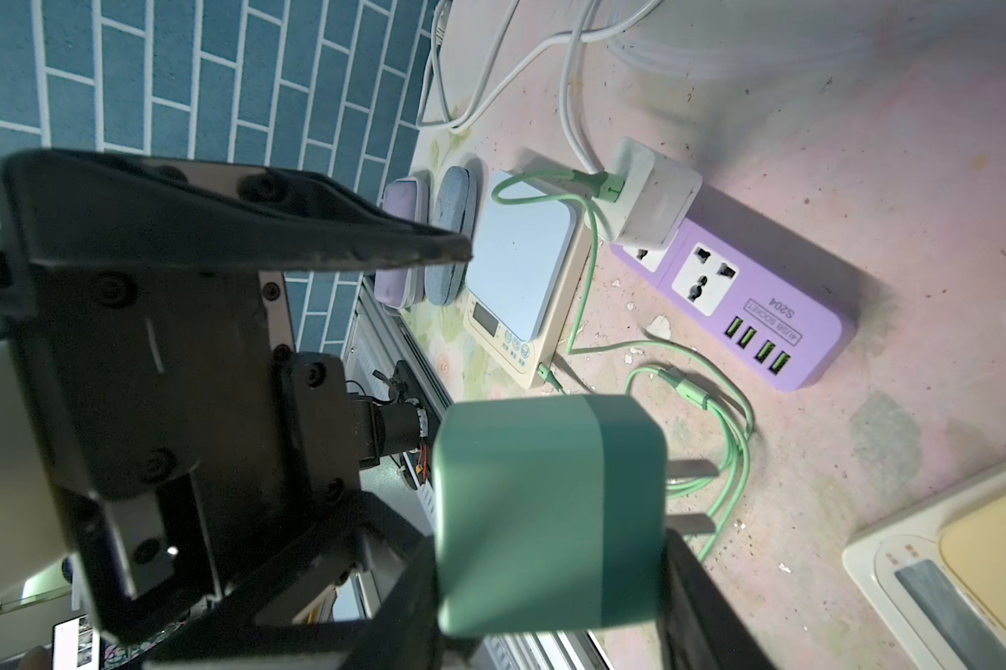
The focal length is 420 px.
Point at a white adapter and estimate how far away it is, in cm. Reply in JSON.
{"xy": [640, 220], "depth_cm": 25.2}
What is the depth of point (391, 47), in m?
0.605
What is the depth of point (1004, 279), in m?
0.195
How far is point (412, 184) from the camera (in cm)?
57.9
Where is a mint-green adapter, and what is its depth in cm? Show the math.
Pixel: (516, 559)
Edges: (436, 520), (664, 509)
Size in the image = sqrt((664 - 436)**2 + (520 - 509)**2) = 228 px
Actual size ~ 4.2 cm
Distance = focal length * actual size / size in the image = 420 * 4.2 / 228 = 7.7 cm
